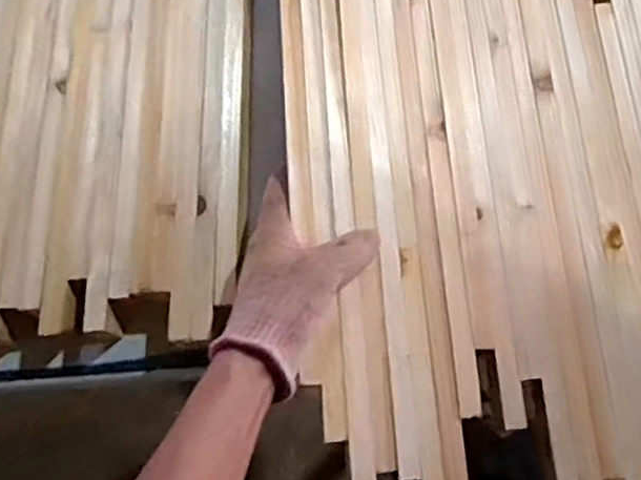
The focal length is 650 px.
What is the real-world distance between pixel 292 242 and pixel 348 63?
169 mm

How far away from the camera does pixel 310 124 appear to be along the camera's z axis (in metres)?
0.544

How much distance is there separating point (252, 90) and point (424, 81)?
163 mm

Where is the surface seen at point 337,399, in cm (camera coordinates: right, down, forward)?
(1.4, 11.3, 48.2)

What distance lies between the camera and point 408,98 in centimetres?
54.9

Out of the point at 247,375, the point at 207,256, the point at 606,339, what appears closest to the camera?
the point at 247,375

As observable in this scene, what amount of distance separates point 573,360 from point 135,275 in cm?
34.8

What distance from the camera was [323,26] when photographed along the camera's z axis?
1.860ft

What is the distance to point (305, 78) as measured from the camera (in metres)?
0.555

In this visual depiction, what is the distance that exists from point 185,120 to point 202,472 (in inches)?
11.56

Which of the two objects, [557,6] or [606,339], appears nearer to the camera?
[606,339]

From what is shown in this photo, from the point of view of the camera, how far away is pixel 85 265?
21.71 inches

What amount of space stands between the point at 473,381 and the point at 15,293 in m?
0.364

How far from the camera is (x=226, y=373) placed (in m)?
0.434

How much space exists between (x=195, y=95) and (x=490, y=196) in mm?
268

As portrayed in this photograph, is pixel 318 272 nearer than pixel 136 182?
Yes

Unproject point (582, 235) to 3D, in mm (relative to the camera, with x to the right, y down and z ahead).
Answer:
(212, -3, 507)

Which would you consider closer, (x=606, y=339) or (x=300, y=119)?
(x=606, y=339)

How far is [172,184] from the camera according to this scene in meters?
0.556

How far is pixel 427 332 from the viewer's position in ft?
1.628

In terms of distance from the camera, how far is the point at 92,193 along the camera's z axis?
564mm

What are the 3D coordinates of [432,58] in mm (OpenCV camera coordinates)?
(99, -161, 559)

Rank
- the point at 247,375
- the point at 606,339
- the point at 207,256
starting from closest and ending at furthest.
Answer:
the point at 247,375
the point at 606,339
the point at 207,256
